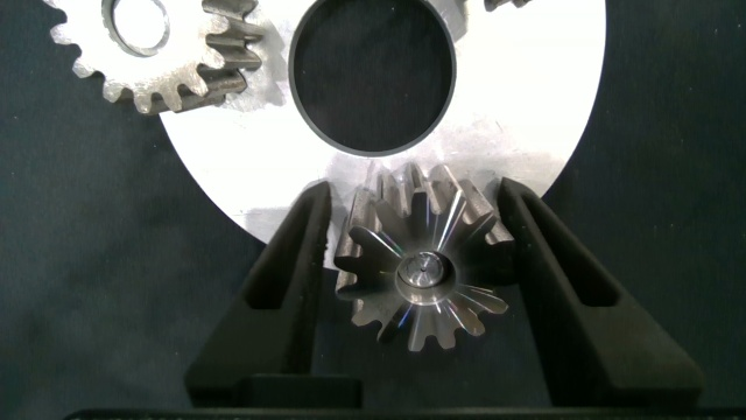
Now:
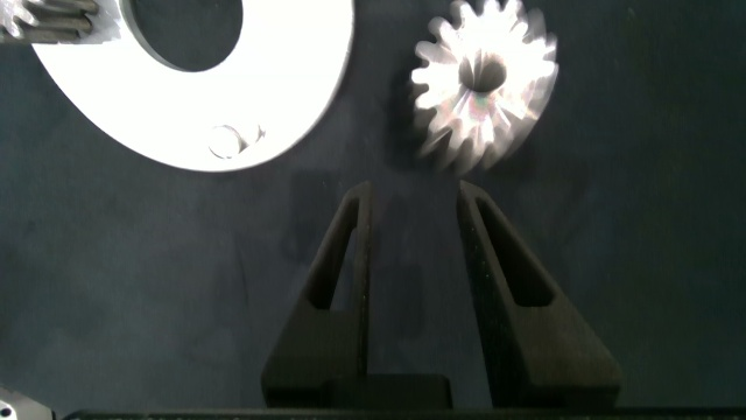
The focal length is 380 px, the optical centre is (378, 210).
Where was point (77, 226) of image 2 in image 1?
[140, 308]
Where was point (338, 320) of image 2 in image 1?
on the gripper
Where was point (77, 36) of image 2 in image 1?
[220, 99]
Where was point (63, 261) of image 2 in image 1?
[109, 344]
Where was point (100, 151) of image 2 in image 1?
[198, 228]
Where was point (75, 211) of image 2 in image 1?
[142, 291]
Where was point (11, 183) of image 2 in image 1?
[65, 248]
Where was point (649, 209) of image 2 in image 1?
out of view
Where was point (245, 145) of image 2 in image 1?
hidden
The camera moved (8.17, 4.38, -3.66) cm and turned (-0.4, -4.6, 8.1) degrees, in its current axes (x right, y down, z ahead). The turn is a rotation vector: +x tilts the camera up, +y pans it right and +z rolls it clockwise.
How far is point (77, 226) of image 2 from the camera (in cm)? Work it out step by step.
Match in image 1: (140, 308)
Lens distortion: small
Without the rotation = (140, 308) rotated by (0.4, 4.6, -8.1) degrees = (196, 330)
Shift in x = 196 - 77 = 119 px
Pixels from centre = 196 - 378 = -182 px
Depth = (focal length · move right - pixels from centre · move ahead) / shift = (380 · 8.17 - (-182) · (-3.66)) / 119 = (3104.6 - 666.12) / 119 = 2438.48 / 119 = 20.5 cm
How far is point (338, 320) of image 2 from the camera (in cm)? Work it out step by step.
Match in image 1: it moves with the camera, so can't triangulate
Depth ≈ 7.4 cm
